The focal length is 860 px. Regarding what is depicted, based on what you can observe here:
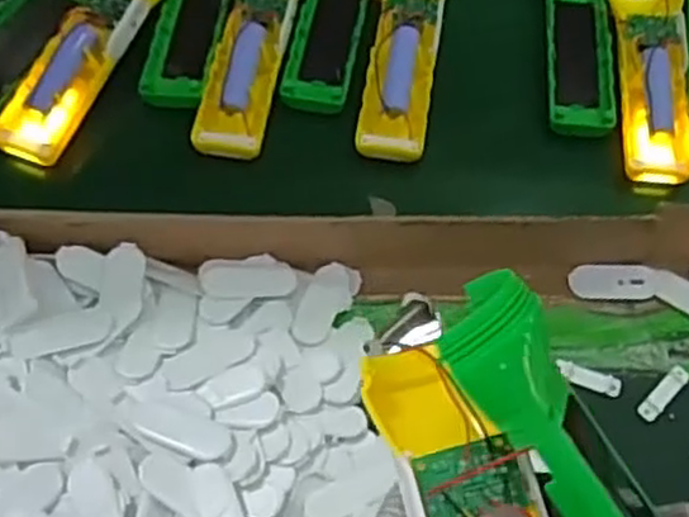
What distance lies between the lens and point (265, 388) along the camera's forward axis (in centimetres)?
42.6

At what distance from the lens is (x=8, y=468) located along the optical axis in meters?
0.394

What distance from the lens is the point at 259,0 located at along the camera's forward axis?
1.897ft

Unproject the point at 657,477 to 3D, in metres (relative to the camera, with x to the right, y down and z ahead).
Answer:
(0.165, 0.115, 0.443)

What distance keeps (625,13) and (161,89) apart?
1.044ft

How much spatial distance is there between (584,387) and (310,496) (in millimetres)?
159

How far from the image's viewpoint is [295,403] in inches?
17.22

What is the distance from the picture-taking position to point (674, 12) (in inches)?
22.71

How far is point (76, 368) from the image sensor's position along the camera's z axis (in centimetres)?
42.5

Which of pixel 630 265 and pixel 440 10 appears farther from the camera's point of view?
pixel 440 10

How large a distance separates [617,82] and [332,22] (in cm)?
20.7

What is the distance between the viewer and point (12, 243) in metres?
0.455

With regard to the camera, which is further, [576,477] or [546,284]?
[546,284]

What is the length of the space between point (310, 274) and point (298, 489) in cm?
12.2

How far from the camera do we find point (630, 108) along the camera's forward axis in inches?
21.56

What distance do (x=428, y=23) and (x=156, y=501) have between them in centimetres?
34.9

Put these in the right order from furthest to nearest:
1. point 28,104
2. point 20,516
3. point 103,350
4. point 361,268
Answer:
1. point 28,104
2. point 361,268
3. point 103,350
4. point 20,516

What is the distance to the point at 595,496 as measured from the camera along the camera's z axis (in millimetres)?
261

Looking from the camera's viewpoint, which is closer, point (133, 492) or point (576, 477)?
point (576, 477)

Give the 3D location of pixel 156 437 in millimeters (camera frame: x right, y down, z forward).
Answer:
(-87, 84, 409)

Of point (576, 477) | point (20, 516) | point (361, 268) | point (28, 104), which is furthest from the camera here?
point (28, 104)

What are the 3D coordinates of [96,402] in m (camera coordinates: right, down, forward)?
(-0.116, 0.068, 0.416)

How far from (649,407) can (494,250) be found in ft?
0.388
